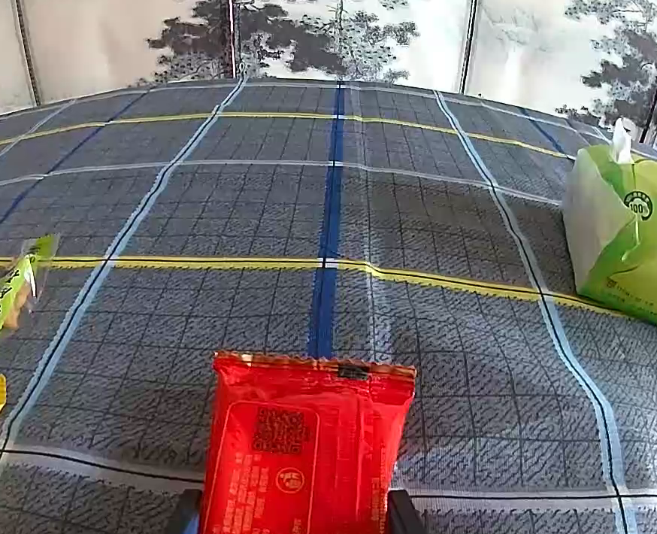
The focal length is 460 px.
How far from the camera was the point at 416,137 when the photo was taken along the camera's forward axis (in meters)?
0.35

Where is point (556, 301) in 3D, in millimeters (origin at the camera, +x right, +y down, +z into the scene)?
(107, 11, 199)

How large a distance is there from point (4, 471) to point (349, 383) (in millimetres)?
117

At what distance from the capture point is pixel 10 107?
0.90 m

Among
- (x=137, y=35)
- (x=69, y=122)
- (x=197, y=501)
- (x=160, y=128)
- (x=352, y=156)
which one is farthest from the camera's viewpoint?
(x=137, y=35)

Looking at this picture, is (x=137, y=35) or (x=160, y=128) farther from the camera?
(x=137, y=35)

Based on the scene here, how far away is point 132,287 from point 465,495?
15.5 centimetres

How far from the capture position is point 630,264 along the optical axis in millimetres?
180

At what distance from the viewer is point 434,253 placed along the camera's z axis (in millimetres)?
220

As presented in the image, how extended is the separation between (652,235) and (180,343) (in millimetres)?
212

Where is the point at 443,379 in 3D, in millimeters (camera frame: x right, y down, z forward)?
(41, 38, 155)

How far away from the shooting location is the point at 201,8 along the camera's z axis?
0.81 m

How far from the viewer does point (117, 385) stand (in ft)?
0.47

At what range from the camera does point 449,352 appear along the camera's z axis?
16.6 centimetres

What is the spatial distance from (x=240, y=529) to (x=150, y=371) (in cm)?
7.8

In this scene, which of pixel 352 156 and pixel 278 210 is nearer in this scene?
pixel 278 210

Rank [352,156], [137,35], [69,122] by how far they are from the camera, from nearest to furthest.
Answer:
[352,156] → [69,122] → [137,35]

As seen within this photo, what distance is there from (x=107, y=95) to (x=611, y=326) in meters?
0.52

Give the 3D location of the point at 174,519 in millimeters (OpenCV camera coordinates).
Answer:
(-35, 55, 87)

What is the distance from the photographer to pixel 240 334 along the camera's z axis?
0.551 ft

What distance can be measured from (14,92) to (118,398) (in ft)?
3.65

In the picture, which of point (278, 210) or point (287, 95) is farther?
point (287, 95)

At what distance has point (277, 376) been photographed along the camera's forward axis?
0.13 meters
